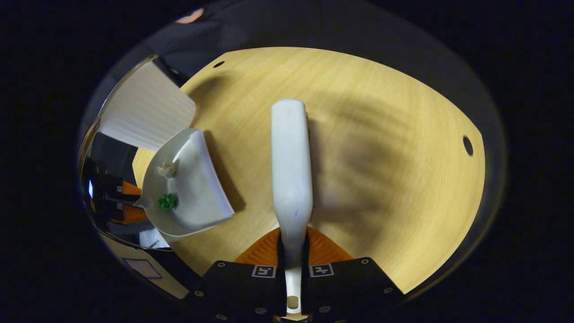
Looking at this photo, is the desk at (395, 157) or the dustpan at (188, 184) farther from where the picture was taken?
the dustpan
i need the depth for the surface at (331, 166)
168 mm
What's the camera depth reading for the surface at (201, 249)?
177 mm
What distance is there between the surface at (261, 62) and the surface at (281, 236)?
381 mm
